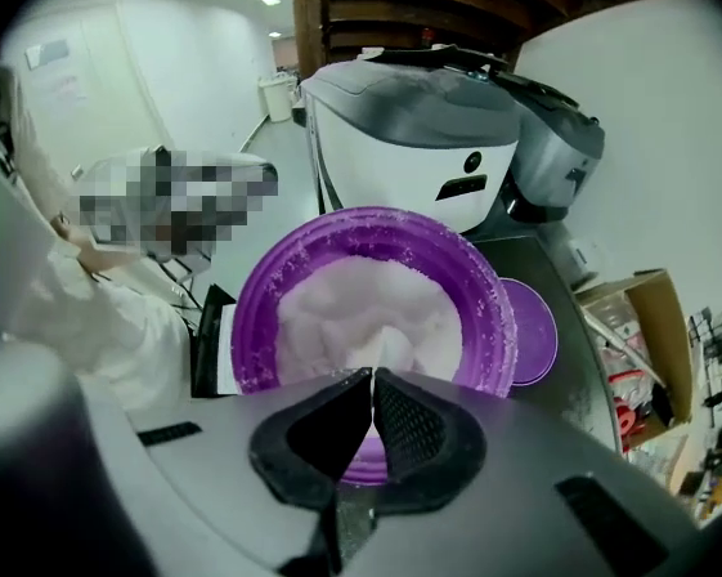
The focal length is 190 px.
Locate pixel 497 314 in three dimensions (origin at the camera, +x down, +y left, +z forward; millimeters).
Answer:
(17, -84, 103)

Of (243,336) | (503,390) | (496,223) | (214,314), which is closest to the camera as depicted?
(503,390)

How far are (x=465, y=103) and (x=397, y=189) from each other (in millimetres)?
212

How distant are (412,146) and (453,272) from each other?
0.920 feet

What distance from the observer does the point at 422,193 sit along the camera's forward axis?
14.88 inches

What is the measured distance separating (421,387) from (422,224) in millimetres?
107

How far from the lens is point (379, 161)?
0.321 m

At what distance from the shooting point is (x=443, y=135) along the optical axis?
10.71 inches

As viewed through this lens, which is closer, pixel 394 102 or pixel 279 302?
pixel 279 302

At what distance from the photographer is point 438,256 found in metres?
0.145

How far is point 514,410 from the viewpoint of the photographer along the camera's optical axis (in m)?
0.054

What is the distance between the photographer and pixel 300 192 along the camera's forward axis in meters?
1.752

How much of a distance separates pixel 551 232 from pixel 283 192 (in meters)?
2.198

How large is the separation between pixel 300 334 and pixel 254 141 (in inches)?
143.51

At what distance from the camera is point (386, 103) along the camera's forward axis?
0.244m

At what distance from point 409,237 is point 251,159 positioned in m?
0.171

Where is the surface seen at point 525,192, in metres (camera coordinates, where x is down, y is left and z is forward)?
(-0.388, -0.671, 0.580)

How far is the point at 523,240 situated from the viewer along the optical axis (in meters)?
0.317

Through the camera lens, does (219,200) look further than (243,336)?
Yes

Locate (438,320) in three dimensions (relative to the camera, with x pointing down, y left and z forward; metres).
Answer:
(0.027, -0.065, 0.155)

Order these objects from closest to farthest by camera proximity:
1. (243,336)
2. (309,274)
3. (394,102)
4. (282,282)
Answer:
(243,336)
(282,282)
(309,274)
(394,102)

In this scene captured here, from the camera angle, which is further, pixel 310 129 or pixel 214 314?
pixel 310 129

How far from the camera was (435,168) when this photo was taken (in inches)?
12.92
